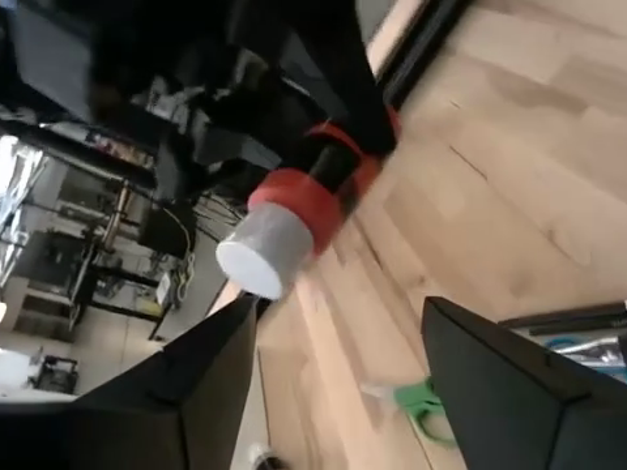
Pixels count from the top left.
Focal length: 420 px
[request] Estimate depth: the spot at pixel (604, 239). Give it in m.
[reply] 0.267
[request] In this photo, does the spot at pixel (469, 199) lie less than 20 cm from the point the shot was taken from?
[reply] no
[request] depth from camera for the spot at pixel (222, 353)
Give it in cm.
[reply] 7.5
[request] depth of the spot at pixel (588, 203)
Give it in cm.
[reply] 28.3
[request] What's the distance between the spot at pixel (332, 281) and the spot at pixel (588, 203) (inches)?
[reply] 11.5
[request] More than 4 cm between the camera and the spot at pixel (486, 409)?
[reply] yes
